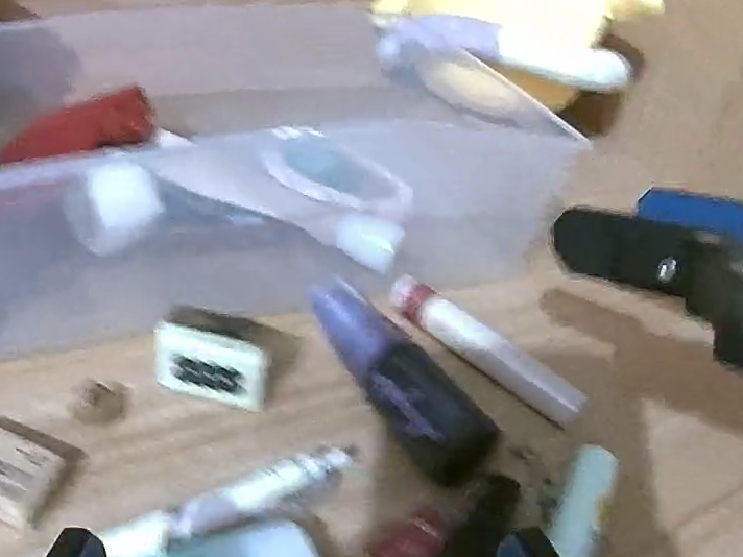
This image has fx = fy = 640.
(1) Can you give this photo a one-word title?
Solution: Clutter
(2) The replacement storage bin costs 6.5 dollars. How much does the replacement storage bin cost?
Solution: 6.5 dollars
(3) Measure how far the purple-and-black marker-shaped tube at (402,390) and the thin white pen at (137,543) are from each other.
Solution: approx. 9.1 cm
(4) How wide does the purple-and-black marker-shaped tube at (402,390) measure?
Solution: approx. 2.4 cm
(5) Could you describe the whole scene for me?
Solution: A translucent plastic bin holding a few items sits on a light wooden surface, with tubes, pen-like objects and small blocks scattered in front of it. A black and blue piece of equipment reaches in from the right. The picture is rather blurry.
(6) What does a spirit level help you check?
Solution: Whether a surface is level or plumb
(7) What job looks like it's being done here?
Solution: Possibly sorting small items into a bin
